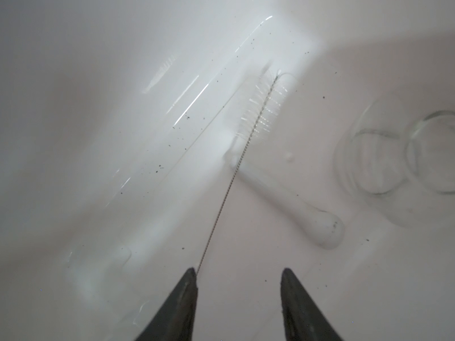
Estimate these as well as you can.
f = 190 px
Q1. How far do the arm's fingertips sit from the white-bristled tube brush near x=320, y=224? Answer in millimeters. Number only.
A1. 91

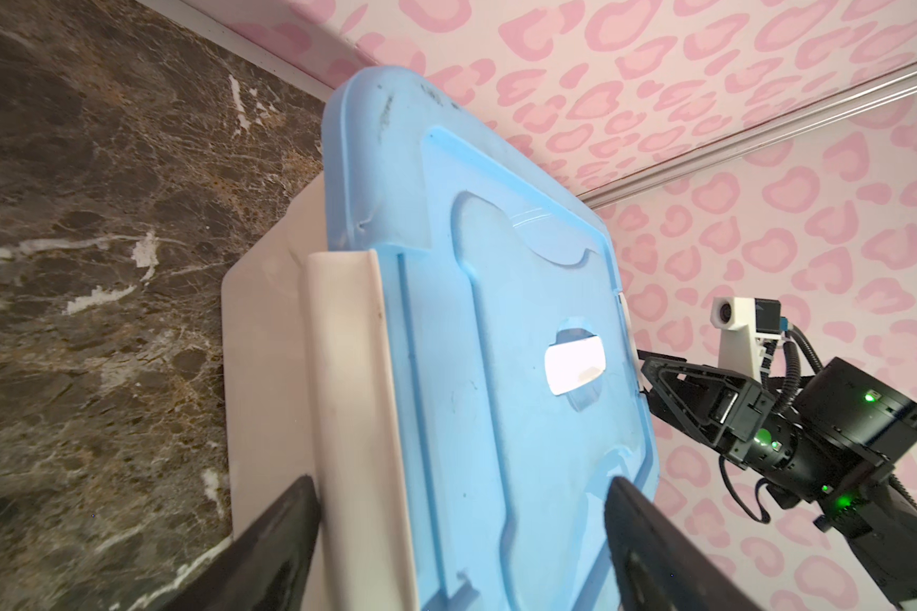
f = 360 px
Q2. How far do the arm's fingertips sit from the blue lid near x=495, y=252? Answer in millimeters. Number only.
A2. 94

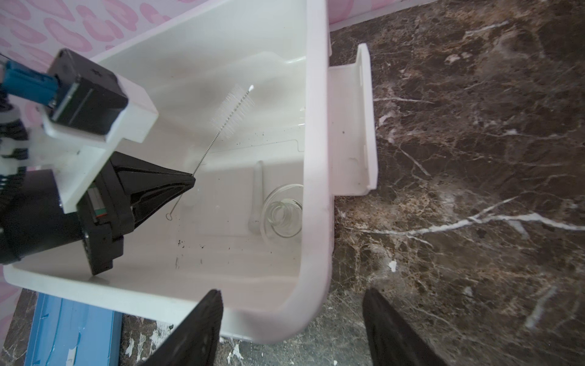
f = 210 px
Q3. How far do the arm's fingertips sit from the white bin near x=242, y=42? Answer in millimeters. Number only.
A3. 216

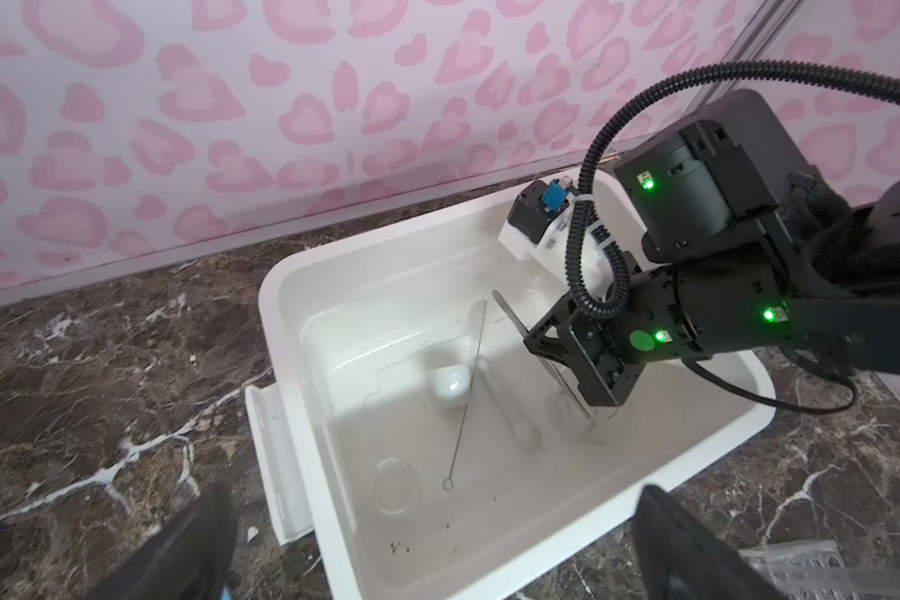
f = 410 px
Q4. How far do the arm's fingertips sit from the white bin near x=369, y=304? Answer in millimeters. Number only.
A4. 299

